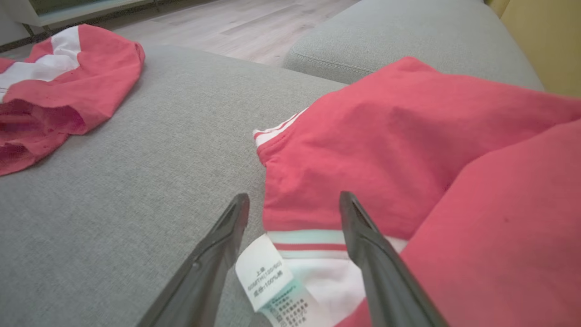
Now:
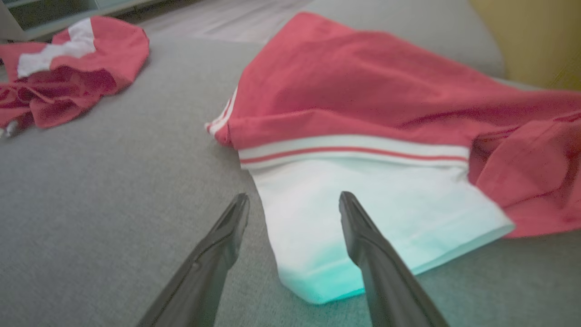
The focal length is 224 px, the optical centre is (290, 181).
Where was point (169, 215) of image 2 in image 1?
out of view
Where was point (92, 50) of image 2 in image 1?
[75, 66]
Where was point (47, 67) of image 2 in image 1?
[2, 97]
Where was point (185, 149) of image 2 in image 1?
[150, 249]
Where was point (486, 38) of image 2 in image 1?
[531, 78]
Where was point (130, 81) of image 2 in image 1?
[106, 117]
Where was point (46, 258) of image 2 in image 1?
out of view
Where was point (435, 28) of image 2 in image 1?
[477, 63]
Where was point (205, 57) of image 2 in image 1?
[206, 87]
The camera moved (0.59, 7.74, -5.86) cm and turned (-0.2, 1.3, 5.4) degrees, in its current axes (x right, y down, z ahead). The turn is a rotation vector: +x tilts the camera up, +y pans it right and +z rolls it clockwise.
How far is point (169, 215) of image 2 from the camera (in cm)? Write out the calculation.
In image 1: out of view, so can't triangulate
Depth by eye ≈ 15.6 cm
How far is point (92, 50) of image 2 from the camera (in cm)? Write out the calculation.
In image 1: (75, 66)
Lens distortion: too large to triangulate
Depth by eye ≈ 32.3 cm
